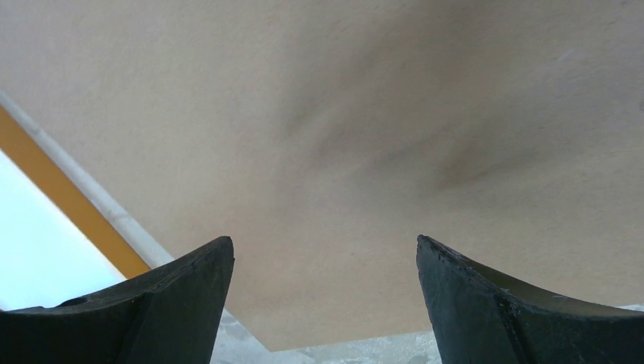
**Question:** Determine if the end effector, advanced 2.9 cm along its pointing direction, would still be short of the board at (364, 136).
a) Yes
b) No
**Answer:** a) Yes

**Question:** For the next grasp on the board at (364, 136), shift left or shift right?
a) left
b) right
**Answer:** b) right

